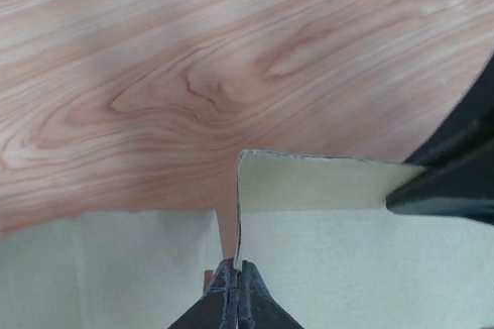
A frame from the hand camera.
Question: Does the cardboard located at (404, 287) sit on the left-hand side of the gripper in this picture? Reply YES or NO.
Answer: NO

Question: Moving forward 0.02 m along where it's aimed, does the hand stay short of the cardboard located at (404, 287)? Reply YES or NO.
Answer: YES

